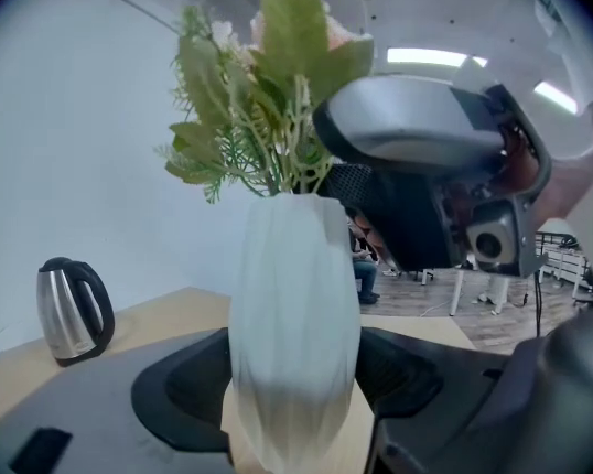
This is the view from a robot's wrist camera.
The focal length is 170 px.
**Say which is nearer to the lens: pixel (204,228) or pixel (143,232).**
pixel (143,232)

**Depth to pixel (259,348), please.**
roughly 0.061 m

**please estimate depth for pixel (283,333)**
roughly 0.062 m

